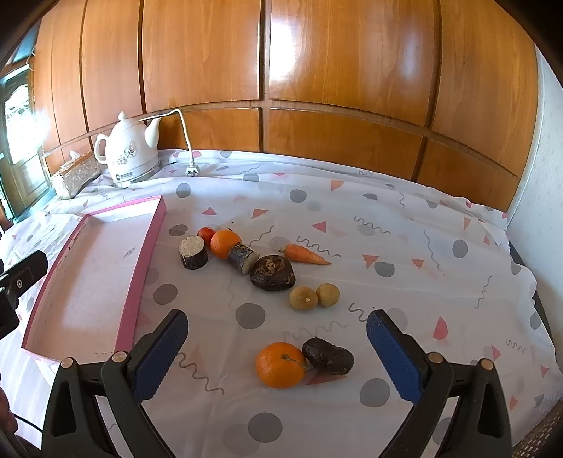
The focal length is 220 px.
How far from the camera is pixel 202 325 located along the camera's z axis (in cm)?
19.2

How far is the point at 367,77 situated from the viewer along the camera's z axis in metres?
0.36

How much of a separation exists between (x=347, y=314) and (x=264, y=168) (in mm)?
359

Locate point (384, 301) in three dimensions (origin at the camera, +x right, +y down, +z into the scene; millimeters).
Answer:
(123, 84, 229)

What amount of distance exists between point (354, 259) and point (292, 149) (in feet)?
1.07

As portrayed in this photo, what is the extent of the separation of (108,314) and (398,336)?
0.28 m

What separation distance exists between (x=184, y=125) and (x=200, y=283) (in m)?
0.37

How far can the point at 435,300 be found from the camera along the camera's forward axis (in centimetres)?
22.5

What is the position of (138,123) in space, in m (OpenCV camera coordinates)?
(-0.369, -0.286, 0.430)

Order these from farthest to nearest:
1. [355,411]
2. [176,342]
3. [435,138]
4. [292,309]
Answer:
1. [435,138]
2. [292,309]
3. [355,411]
4. [176,342]

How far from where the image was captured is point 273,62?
1.247 ft

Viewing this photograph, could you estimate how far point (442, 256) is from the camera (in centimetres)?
28.7

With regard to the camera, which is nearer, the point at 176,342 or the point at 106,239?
the point at 176,342

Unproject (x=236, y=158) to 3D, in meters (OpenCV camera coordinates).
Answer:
(-0.109, -0.175, 0.512)

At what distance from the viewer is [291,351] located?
152mm

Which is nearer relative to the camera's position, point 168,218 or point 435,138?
point 168,218

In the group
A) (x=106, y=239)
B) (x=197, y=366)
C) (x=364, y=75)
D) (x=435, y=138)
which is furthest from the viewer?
(x=435, y=138)

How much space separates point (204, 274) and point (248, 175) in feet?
0.76

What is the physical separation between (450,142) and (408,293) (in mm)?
408

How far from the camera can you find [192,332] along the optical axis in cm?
18.4

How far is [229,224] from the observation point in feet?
1.08

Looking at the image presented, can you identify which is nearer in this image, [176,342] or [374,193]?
[176,342]

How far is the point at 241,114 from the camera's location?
47.1cm
